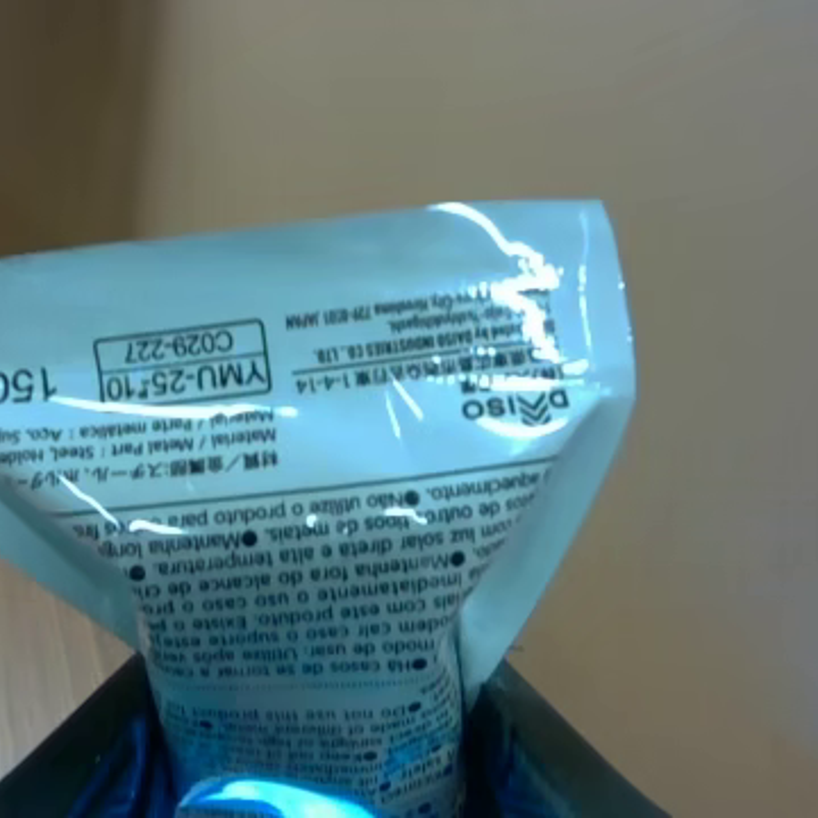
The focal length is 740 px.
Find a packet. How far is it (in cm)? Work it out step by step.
Location: (269, 430)
Edge pixels: (175, 239), (242, 771)
Size in pixels = sqrt((242 - 175)^2 + (771 - 239)^2) = 536 px
Real size ≈ 5.2 cm
Distance from the camera = focal length * real size / size in pixels = 740 * 5.2 / 536 = 7.2 cm
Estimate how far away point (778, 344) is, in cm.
17.4
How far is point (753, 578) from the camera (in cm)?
17.6
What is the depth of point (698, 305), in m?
0.19
